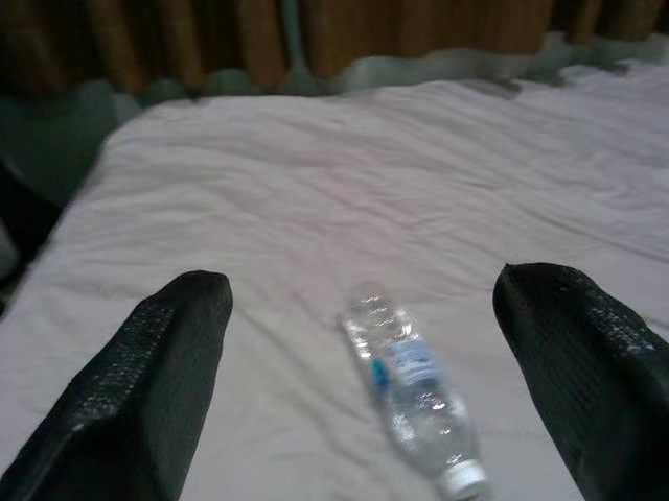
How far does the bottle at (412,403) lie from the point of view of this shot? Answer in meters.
around 0.346m
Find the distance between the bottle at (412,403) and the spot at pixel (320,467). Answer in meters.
around 0.088m
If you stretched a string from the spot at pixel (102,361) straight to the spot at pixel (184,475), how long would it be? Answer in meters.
around 0.028m
